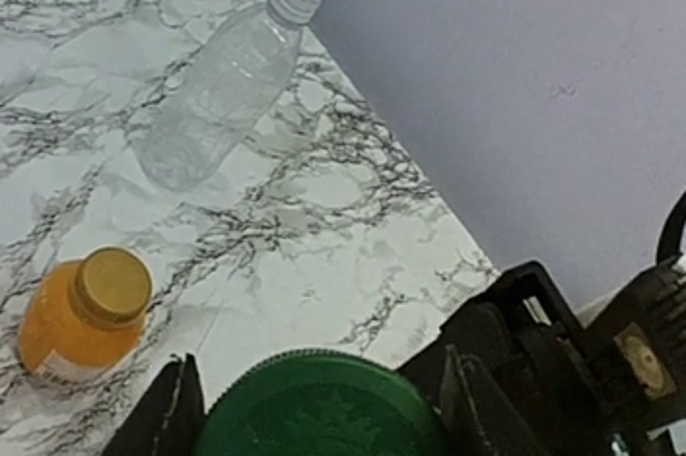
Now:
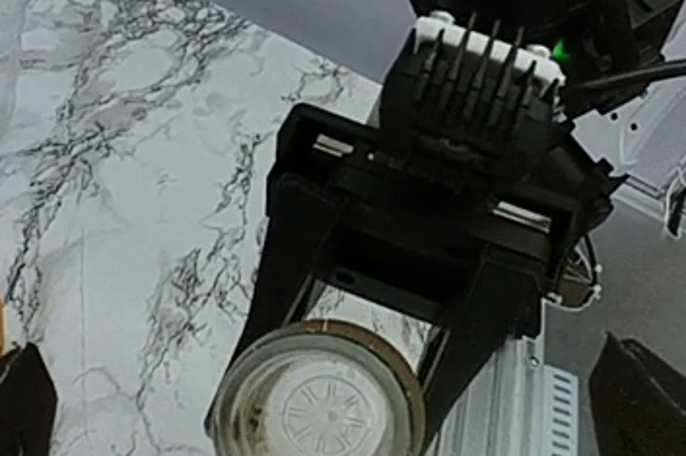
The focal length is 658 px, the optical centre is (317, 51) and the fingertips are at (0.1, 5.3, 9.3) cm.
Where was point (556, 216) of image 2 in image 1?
out of view
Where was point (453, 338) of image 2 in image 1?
out of view
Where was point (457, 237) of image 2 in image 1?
[573, 448]
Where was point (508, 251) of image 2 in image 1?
out of view
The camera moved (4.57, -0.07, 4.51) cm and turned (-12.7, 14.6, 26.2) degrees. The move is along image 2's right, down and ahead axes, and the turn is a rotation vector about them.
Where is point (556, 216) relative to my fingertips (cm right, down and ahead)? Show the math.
Same point in image 1: out of view, so can't triangulate
Depth ≈ 19.0 cm
Right of the camera ≈ 7.4 cm
Down from the camera ≈ 5.1 cm
From the fingertips = (right, down, depth) − fingertips = (7.4, 5.1, 19.0) − (0.1, 5.3, 9.3) = (7.3, -0.2, 9.7) cm
Would closing now pinch that exact spot? no
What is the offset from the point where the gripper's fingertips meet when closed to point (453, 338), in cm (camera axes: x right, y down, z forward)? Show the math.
Same point in image 1: out of view, so can't triangulate
Depth ≈ 16.6 cm
Right of the camera ≈ 3.7 cm
Down from the camera ≈ 7.9 cm
From the fingertips = (right, down, depth) − fingertips = (3.7, 7.9, 16.6) − (0.1, 5.3, 9.3) = (3.6, 2.6, 7.3) cm
Would closing now pinch that exact spot? no
